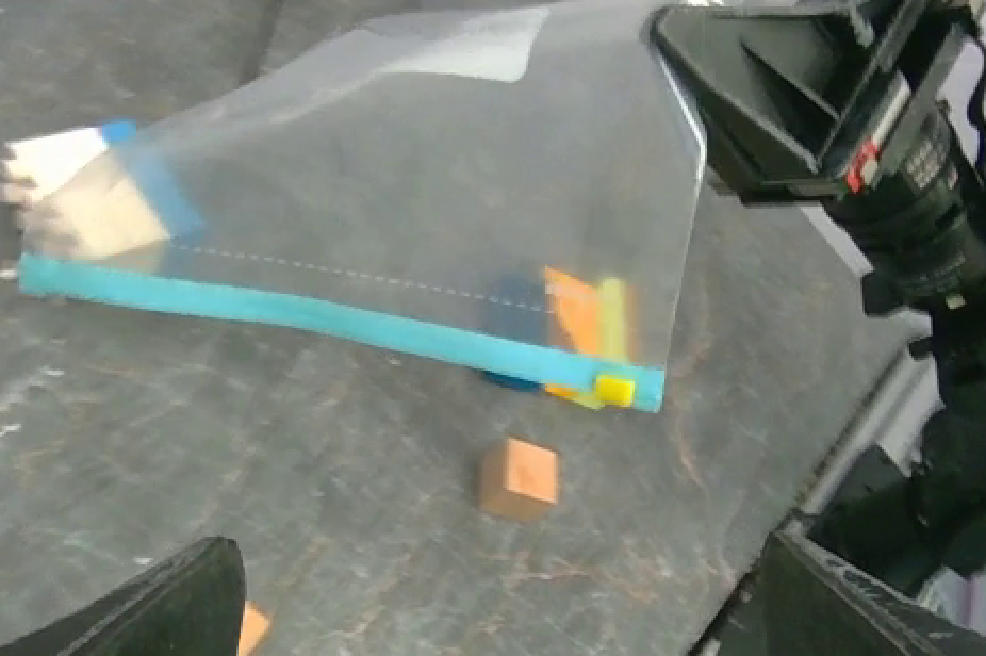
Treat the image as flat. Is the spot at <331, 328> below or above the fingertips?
above
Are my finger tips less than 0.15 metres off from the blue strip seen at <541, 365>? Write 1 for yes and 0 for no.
0
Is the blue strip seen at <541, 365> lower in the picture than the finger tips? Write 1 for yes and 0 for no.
0
